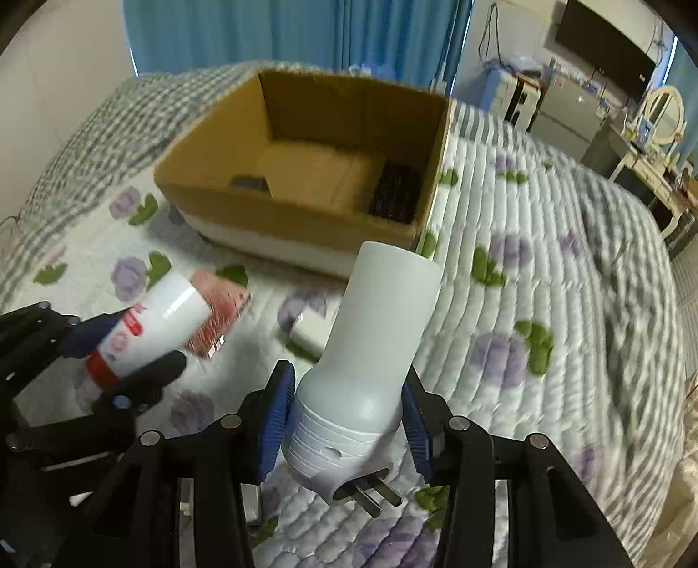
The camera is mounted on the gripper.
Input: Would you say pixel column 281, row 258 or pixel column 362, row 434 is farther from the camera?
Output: Pixel column 281, row 258
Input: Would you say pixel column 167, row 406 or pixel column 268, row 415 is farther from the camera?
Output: Pixel column 167, row 406
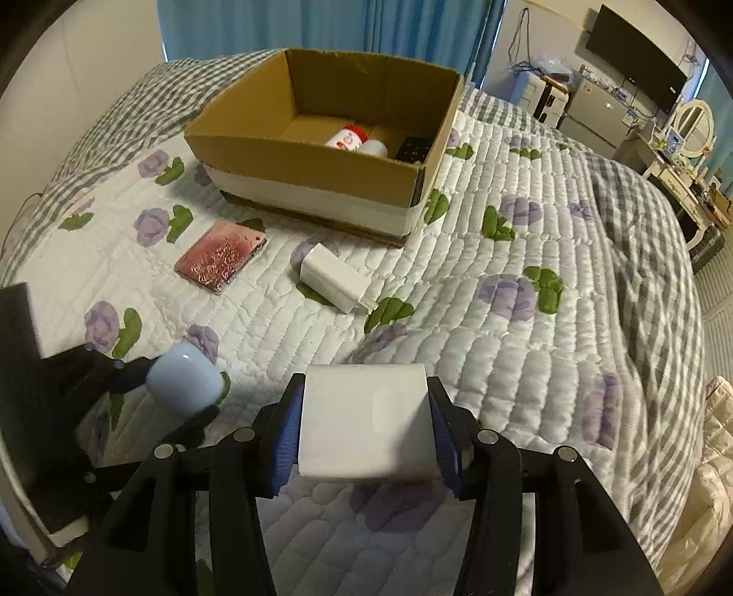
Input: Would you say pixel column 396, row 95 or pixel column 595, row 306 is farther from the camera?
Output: Pixel column 396, row 95
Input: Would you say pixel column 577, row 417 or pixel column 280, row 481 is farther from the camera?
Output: Pixel column 577, row 417
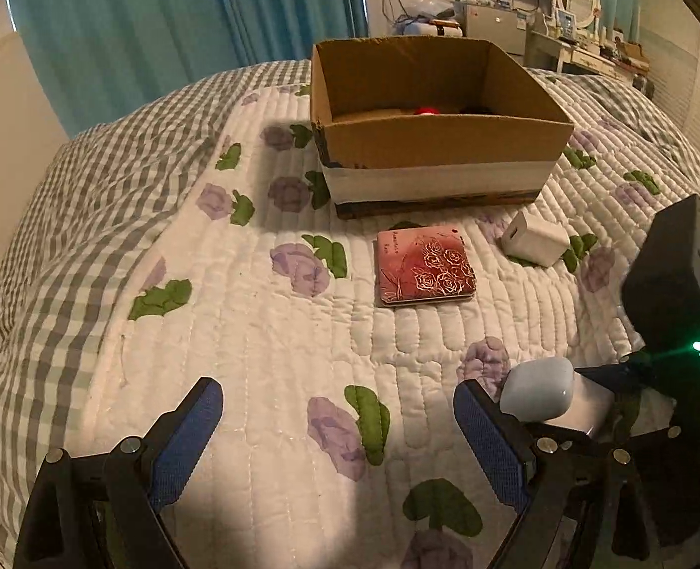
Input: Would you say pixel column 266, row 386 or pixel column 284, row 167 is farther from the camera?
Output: Pixel column 284, row 167
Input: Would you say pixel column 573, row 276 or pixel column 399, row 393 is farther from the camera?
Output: Pixel column 573, row 276
